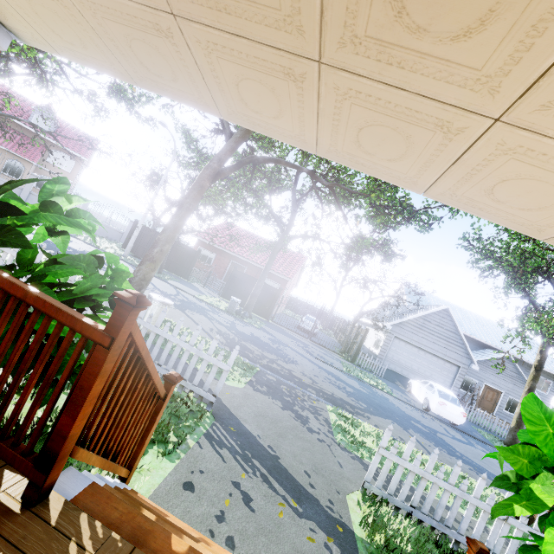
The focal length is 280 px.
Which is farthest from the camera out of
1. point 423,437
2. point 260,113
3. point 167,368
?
point 423,437

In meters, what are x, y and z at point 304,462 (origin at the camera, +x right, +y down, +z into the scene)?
(0.45, 3.08, 4.59)

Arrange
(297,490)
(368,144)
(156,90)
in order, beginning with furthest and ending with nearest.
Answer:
(297,490)
(156,90)
(368,144)

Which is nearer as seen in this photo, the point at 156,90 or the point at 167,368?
the point at 156,90

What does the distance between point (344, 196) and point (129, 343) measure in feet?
59.8

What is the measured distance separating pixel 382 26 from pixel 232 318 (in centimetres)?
1481

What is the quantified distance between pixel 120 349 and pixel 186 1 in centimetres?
202

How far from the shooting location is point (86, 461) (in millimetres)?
1709

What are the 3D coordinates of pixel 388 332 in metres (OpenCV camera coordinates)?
(8.42, 4.23, 20.97)

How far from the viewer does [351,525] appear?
360cm

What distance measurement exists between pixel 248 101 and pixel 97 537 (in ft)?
9.69

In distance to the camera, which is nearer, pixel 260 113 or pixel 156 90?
pixel 260 113

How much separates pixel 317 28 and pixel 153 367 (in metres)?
2.30

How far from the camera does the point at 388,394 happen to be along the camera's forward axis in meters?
15.0

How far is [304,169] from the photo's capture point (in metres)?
10.5

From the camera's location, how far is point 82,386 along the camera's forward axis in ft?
4.70

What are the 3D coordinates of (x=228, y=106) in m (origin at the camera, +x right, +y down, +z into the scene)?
(-0.43, -1.51, 2.46)

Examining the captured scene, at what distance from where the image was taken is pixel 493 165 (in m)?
1.74

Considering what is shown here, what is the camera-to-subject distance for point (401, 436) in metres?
8.82

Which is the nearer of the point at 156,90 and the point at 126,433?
the point at 126,433

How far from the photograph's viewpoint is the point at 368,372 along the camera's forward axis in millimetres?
18438

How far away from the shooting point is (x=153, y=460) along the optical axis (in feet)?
10.2

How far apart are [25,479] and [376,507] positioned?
4469mm
